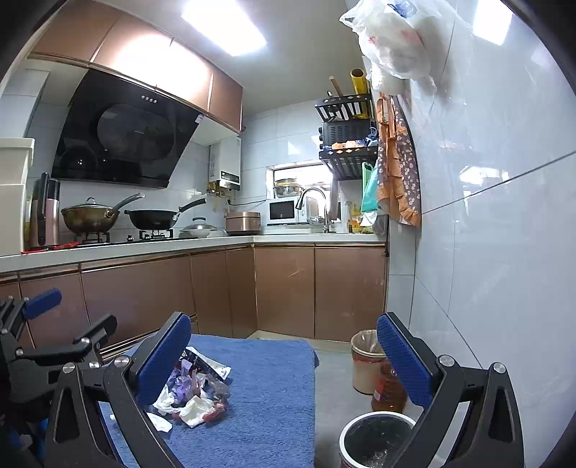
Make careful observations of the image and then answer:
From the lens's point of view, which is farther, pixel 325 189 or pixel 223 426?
pixel 325 189

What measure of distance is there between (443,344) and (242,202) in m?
2.086

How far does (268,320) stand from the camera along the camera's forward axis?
157.0 centimetres

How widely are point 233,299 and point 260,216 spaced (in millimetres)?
910

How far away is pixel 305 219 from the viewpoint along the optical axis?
1.912 metres

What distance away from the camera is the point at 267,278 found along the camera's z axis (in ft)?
5.040

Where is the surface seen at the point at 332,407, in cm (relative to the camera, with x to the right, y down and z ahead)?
(22.8, 74.8, 84.7)

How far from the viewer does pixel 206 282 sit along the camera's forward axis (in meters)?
1.127

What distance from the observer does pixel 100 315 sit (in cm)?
56.6

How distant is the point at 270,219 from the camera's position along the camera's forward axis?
6.844ft

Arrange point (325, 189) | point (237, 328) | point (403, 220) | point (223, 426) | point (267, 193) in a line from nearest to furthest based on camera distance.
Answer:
point (223, 426) → point (403, 220) → point (237, 328) → point (325, 189) → point (267, 193)

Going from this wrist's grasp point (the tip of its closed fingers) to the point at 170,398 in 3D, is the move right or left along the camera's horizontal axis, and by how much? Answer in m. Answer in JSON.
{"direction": "left", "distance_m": 0.232}

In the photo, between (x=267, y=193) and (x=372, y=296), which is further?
(x=267, y=193)

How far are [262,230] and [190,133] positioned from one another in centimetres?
114.6

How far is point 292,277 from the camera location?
1462 mm

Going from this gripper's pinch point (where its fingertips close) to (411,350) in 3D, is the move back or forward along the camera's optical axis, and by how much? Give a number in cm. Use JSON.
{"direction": "back", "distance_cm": 5.1}

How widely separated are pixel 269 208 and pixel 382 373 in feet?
5.573

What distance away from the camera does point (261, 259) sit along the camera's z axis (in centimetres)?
154.5

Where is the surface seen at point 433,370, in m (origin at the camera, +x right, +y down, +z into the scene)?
(0.059, 0.047, 0.063)

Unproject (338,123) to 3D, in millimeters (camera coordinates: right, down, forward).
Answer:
(378, -893, 1337)

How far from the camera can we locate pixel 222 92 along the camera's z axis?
1.337 meters

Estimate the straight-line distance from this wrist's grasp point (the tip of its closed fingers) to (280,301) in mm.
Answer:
1422

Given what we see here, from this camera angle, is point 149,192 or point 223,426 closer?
point 223,426

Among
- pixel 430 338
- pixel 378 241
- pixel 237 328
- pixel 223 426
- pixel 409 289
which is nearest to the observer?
pixel 223 426

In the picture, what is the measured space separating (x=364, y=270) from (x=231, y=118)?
1478mm

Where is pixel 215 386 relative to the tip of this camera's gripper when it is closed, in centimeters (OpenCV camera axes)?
(-14.5, 24.6, 25.5)

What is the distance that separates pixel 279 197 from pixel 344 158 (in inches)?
35.73
